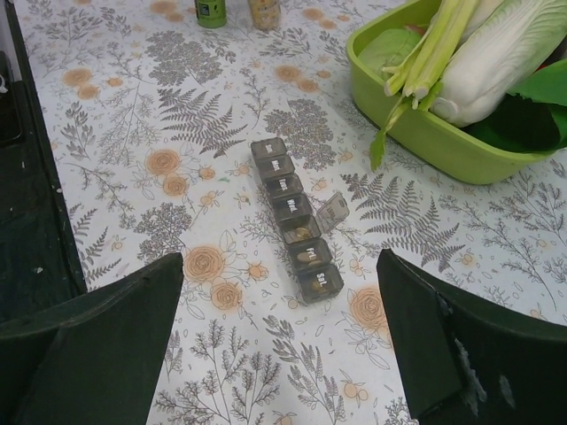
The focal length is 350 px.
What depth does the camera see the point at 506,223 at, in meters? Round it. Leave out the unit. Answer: 0.39
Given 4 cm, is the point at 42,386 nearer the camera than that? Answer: No.
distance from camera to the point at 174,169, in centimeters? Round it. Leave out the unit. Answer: 41
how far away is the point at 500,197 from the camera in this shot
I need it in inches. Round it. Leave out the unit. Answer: 16
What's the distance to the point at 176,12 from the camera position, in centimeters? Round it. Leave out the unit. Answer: 60
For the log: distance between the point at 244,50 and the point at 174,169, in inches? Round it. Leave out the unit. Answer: 10
